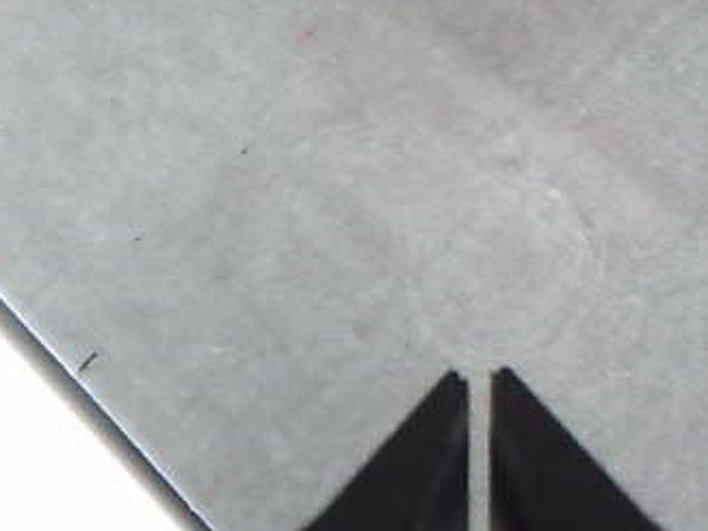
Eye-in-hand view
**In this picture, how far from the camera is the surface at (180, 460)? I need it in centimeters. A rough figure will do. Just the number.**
35

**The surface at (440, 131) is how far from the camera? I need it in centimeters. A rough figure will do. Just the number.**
33

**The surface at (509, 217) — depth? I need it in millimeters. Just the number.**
320

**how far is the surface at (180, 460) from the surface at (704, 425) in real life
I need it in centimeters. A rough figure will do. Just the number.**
17

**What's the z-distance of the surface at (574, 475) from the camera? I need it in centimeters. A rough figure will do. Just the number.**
9

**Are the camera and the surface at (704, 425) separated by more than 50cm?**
no

